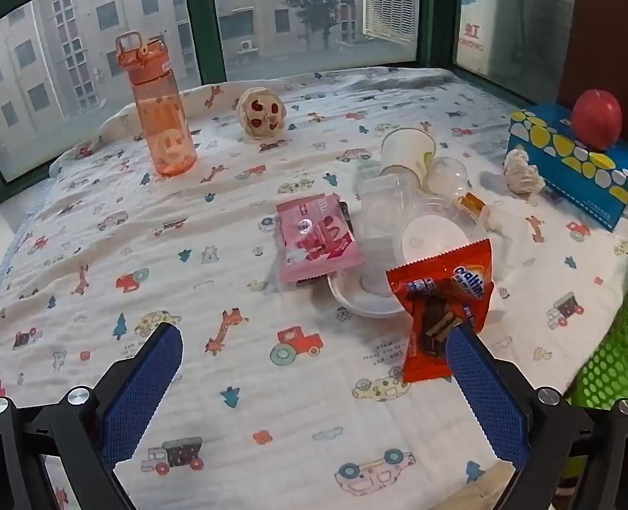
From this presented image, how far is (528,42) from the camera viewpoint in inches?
32.01

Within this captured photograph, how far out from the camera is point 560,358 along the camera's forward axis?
227mm

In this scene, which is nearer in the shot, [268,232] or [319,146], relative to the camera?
[268,232]

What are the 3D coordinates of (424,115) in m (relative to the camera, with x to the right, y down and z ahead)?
(0.218, -0.270, 0.577)

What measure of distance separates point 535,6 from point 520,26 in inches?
5.12

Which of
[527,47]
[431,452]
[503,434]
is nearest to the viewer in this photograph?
[503,434]

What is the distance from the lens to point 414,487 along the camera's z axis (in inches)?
7.09

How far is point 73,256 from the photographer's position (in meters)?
0.353

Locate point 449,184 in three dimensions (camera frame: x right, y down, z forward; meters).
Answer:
(0.182, -0.093, 0.407)

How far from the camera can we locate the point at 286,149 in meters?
0.504

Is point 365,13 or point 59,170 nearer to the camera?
point 59,170

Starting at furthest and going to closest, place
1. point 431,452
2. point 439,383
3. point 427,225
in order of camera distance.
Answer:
point 427,225 → point 439,383 → point 431,452

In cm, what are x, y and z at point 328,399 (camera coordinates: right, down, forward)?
(1.1, 11.3, 23.9)

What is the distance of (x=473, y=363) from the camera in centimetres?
9.1

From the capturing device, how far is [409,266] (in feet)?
0.758

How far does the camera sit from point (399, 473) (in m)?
0.189

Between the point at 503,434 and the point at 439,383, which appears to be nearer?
the point at 503,434

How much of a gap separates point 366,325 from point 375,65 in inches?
30.84

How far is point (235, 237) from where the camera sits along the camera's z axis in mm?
374

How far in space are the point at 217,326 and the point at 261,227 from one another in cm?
13.6

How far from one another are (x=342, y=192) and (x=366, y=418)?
28.3 centimetres

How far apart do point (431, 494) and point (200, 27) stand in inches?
31.31

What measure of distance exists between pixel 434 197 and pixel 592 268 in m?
0.228
